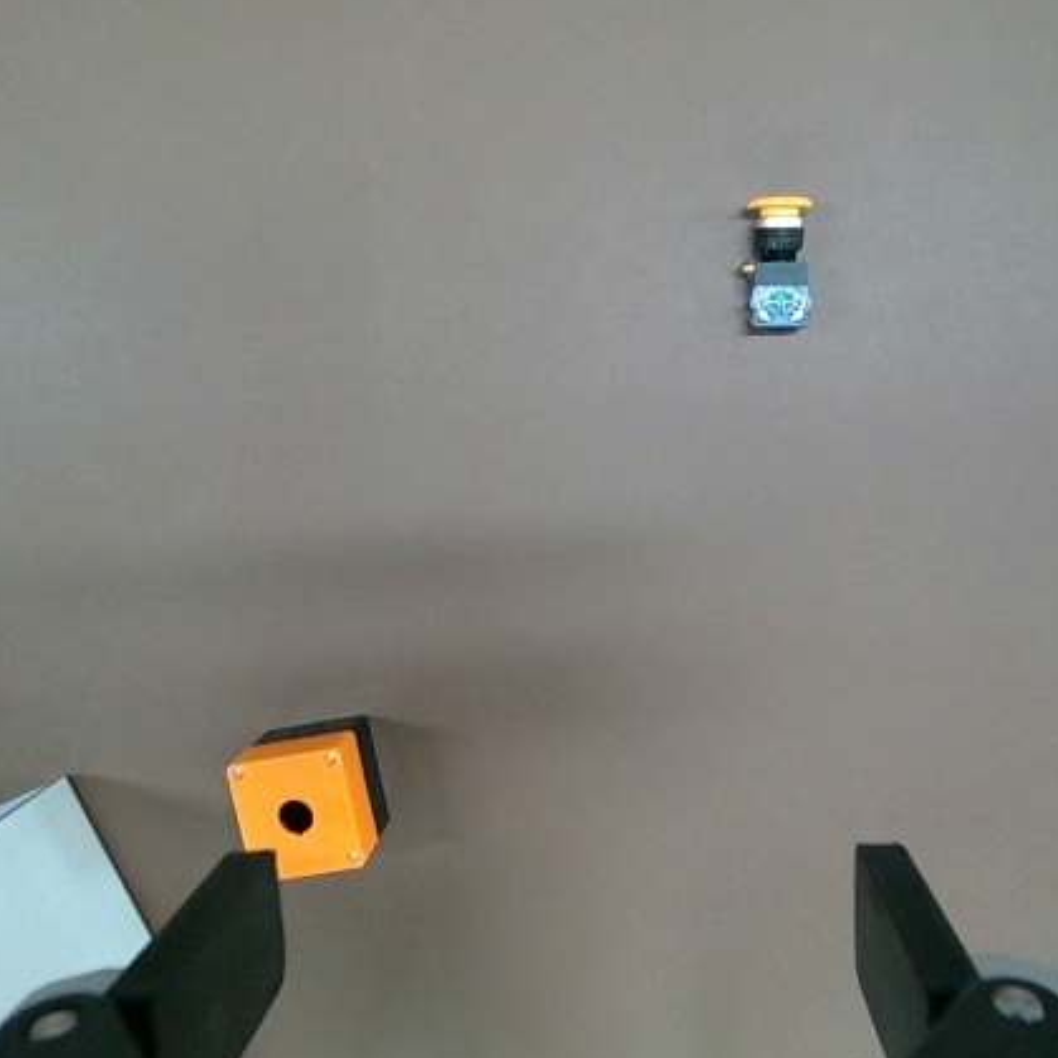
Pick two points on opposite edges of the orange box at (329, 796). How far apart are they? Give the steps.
Physical size ≈ 8.9 cm
Edge pixels: (235, 815), (381, 786)
Size in the image = √((381 − 235)² + (815 − 786)²) = 149 px
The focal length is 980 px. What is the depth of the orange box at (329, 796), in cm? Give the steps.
Distance = focal length × physical size ÷ size in the image = 980 × 8.9 ÷ 149 = 58.5 cm
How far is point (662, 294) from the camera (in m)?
0.61
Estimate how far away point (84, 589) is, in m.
0.64
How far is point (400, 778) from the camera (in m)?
0.66
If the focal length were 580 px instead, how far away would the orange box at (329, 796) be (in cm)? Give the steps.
Distance = focal length × physical size ÷ size in the image = 580 × 8.9 ÷ 149 = 34.6 cm
